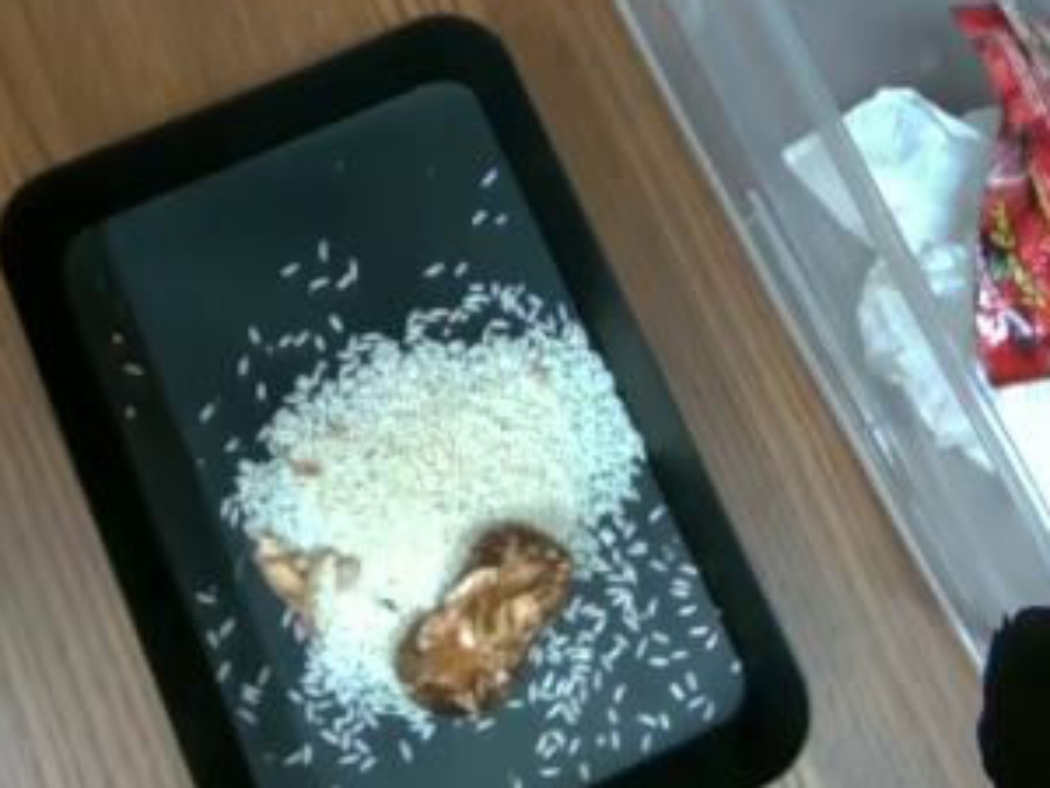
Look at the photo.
Please work out how wide the brown food scrap seen at (470, 639) is. I need it in centimetres.
3.3 cm
Okay, and how long is the brown food scrap seen at (470, 639), in centimetres?
6.9 cm
Estimate how far from the lens the black tray seen at (362, 155) is. I need it in centimetres.
42.3 cm
